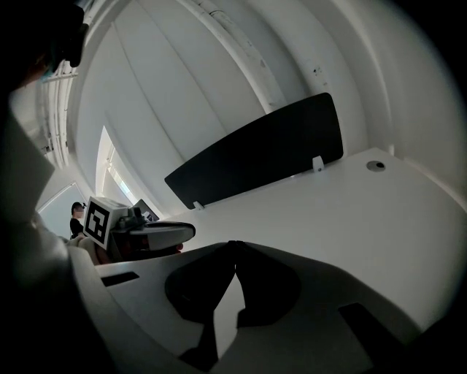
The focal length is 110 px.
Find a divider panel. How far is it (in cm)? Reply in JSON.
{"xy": [255, 157], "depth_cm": 39.1}
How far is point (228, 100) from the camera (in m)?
0.408
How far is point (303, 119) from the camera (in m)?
0.285
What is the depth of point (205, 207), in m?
0.607
